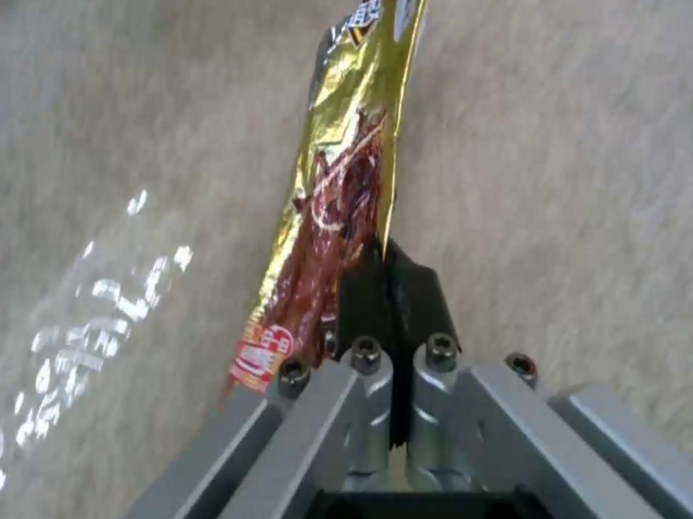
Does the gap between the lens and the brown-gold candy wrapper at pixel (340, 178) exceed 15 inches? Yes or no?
No.
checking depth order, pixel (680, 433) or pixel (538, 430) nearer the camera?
It's pixel (538, 430).
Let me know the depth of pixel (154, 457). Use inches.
I'd estimate 6.0 inches.
